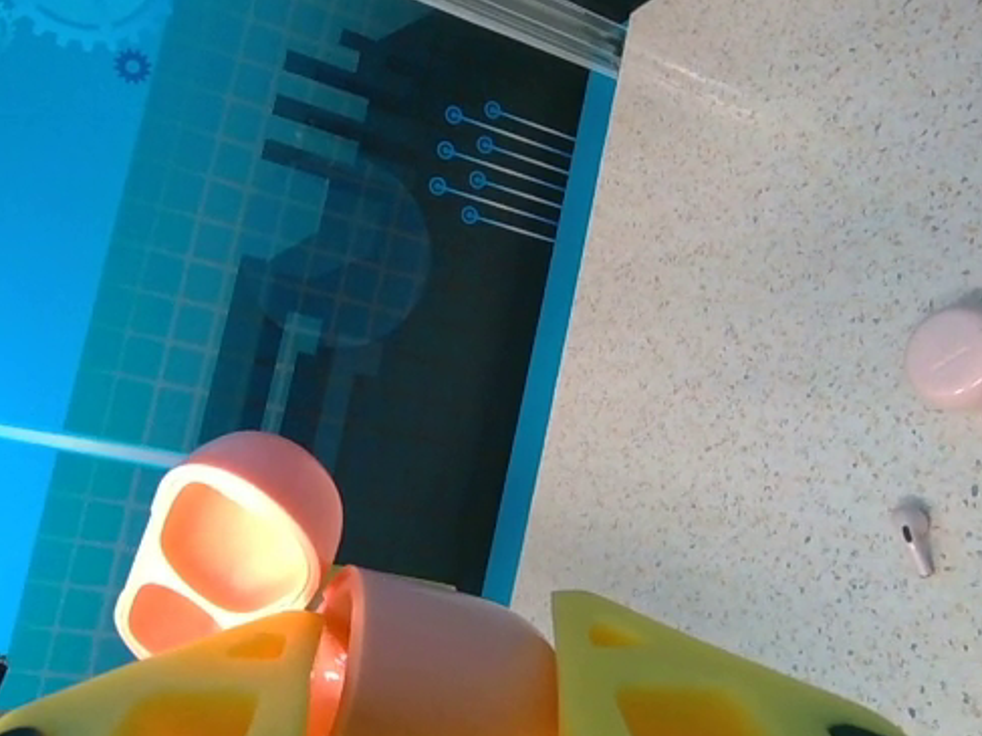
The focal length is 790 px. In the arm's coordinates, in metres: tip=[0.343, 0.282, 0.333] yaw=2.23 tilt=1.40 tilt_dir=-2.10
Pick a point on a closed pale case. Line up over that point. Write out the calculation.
Closed pale case: at (964, 355)
Spot straight below the gripper: right of the image
Error right in the image ≈ -0.065 m
Error up in the image ≈ 0.190 m
Image right, in the arm's axes = (cos(yaw), sin(yaw)) = (cos(2.23), sin(2.23)) = (-0.612, 0.790)
Image up, in the arm's axes = (-sin(yaw), cos(yaw)) = (-0.790, -0.612)
Move = error right * image right + error up * image up = -0.065 * (-0.612, 0.790) + 0.190 * (-0.790, -0.612) = (-0.110, -0.168) m
Goal = tip + move = (0.343, 0.282) + (-0.110, -0.168) = (0.233, 0.114) m
Length of the move = sqrt((-0.110)^2 + (-0.168)^2) = 0.201 m
Lined up to begin with (within 0.02 m)? 0.201 >= 0.02, so no
